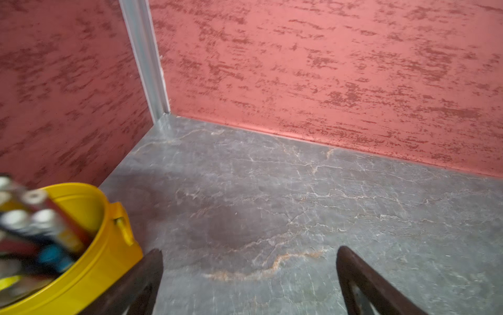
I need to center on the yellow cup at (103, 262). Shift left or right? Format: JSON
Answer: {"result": "left"}
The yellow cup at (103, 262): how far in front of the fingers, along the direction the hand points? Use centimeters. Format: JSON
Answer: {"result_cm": 3.3}
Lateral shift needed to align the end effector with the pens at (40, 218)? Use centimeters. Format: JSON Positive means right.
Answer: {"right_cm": -10.0}
